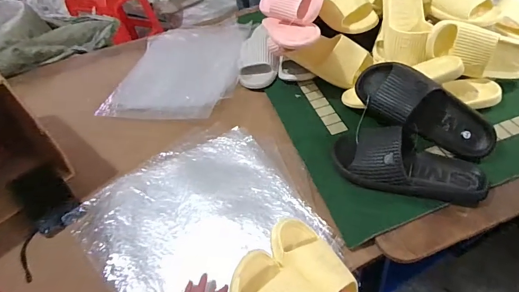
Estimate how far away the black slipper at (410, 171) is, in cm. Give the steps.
Edge pixels: (332, 152), (487, 181)
Real size across the view ≈ 29.0 cm
Size in the image = sqrt((487 - 332)^2 + (181 - 152)^2) = 158 px
Focal length ≈ 340 px
Depth = focal length * real size / size in the image = 340 * 29.0 / 158 = 62.4 cm
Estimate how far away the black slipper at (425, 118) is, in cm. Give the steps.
Edge pixels: (358, 77), (495, 143)
Real size across the view ≈ 29.9 cm
Size in the image = sqrt((495 - 358)^2 + (143 - 77)^2) = 152 px
Depth = focal length * real size / size in the image = 340 * 29.9 / 152 = 66.9 cm
